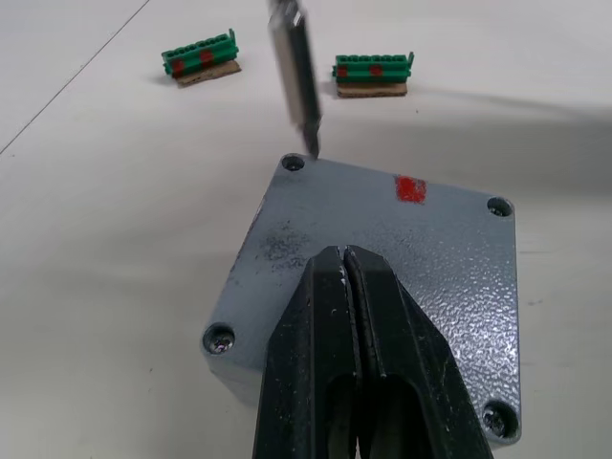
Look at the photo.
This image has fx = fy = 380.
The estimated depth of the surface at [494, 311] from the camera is ten centimetres.
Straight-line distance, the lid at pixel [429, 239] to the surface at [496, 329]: three centimetres.
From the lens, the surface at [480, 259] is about eleven centimetres away.
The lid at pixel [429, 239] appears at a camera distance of eleven centimetres.
